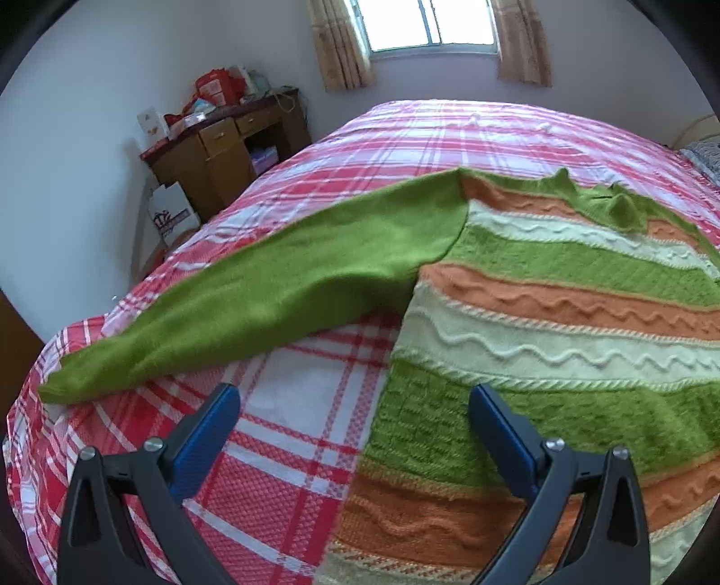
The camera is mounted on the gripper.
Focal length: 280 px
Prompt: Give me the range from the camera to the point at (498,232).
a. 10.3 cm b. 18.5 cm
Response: b. 18.5 cm

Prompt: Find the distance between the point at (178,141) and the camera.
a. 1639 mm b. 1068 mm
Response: b. 1068 mm

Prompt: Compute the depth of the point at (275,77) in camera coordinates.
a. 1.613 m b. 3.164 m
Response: a. 1.613 m

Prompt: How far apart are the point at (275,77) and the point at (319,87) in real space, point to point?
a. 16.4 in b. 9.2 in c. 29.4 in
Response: a. 16.4 in

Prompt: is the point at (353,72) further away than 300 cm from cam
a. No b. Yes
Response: a. No

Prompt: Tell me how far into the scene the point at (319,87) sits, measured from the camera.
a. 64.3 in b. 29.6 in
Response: a. 64.3 in

